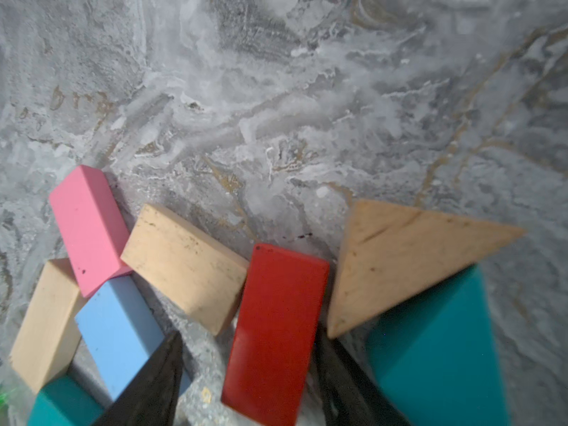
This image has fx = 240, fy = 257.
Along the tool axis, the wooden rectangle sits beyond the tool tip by 0.5 inches.
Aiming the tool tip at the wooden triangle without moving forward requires 1.6 inches right and 1.9 inches up.
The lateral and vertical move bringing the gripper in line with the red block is 0.3 inches right and 0.8 inches up.
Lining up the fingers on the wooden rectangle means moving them 1.1 inches left and 1.1 inches up.
